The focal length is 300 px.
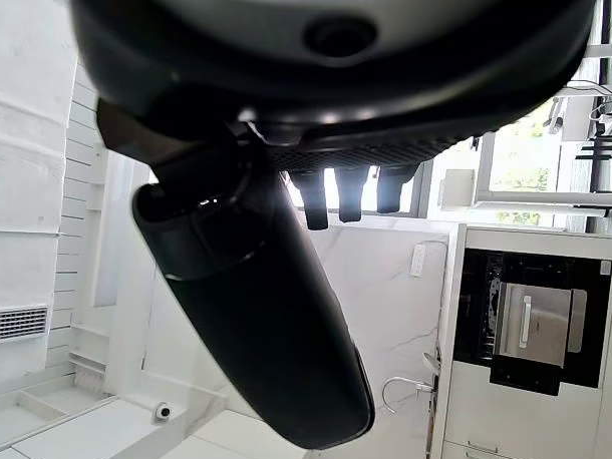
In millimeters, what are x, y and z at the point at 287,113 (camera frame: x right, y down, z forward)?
(-3, -21, 55)

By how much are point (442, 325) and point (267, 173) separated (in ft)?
5.627

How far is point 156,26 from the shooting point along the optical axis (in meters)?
0.043

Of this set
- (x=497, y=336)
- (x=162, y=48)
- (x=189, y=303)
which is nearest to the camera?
(x=162, y=48)

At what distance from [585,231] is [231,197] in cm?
215.4

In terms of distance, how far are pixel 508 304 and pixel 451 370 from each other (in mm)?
485

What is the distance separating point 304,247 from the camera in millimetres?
79

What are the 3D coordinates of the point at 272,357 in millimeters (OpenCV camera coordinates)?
(-9, 33, 76)

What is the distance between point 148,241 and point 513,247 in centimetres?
163.3

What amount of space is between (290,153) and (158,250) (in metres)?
0.037

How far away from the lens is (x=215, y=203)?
0.208 feet

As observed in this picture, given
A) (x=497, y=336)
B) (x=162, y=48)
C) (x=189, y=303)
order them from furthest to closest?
(x=497, y=336) → (x=189, y=303) → (x=162, y=48)

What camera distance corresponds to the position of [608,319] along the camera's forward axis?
121.1 centimetres

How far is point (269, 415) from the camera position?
86 millimetres

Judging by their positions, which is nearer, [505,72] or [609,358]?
[505,72]

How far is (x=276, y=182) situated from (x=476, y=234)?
1584 millimetres

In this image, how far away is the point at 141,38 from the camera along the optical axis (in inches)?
1.74

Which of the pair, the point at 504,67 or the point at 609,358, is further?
the point at 609,358

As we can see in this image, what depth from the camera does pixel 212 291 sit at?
0.227ft

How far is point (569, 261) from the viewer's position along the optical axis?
1.269 m

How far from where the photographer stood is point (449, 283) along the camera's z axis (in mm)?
1457

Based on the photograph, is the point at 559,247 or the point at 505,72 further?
the point at 559,247

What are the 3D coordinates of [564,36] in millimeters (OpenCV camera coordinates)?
(39, -29, 46)
